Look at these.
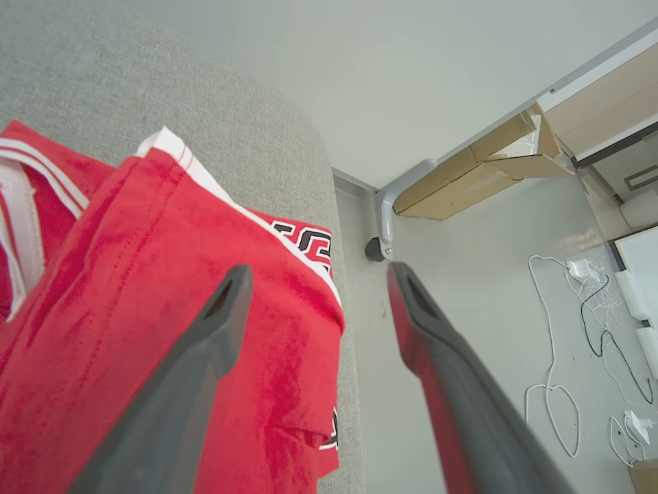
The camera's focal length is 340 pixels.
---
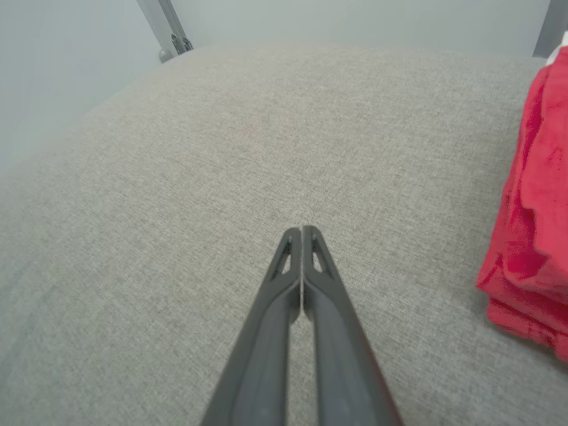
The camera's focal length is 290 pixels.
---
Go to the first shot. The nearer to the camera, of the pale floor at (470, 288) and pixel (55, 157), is pixel (55, 157).
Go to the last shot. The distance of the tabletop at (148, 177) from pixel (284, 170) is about 12 centimeters.
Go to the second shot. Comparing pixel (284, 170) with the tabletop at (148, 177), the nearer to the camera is pixel (284, 170).
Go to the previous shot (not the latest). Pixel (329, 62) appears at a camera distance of 60 centimeters.
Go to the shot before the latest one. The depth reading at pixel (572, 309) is 197 centimeters.
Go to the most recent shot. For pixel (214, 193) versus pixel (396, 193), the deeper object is pixel (214, 193).
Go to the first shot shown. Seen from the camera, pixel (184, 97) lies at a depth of 25 centimeters.
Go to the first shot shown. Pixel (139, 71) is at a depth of 23 centimeters.
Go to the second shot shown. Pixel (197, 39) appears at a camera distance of 95 centimeters.
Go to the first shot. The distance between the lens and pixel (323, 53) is 58 centimeters.
